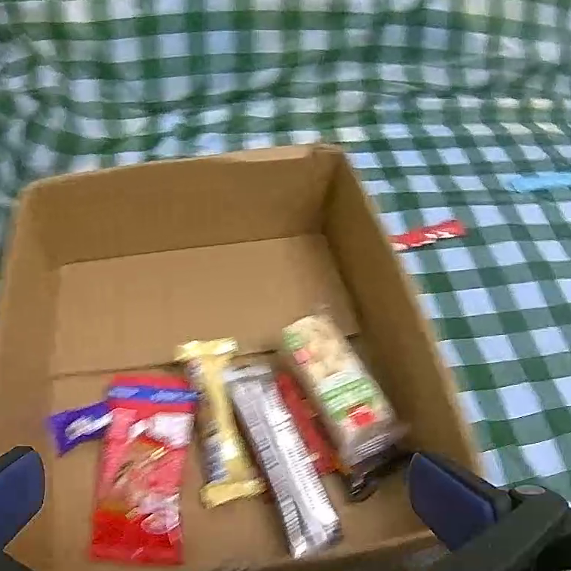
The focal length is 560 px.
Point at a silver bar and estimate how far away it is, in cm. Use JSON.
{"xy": [284, 455], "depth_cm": 36.1}
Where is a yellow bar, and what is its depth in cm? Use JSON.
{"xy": [220, 421], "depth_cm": 38.2}
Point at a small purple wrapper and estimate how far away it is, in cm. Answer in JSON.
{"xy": [77, 425], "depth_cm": 40.3}
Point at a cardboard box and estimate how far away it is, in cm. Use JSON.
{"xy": [171, 296], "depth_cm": 50.0}
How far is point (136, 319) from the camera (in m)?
0.484
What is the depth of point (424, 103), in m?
0.692
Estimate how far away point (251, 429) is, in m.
0.374
